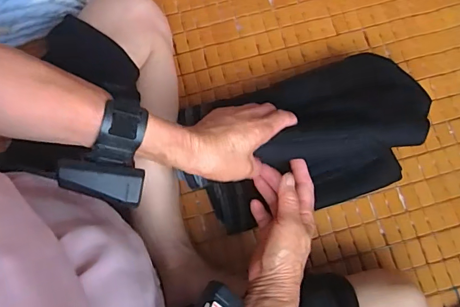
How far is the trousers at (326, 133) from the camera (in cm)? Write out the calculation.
Edge pixels: (203, 187), (427, 117)
Actual size ≈ 28.8 cm
Apparent size = √((427 − 203)² + (187 − 117)²) = 235 px
Focal length ≈ 410 px
Depth = focal length × actual size ÷ apparent size = 410 × 28.8 ÷ 235 = 50.2 cm
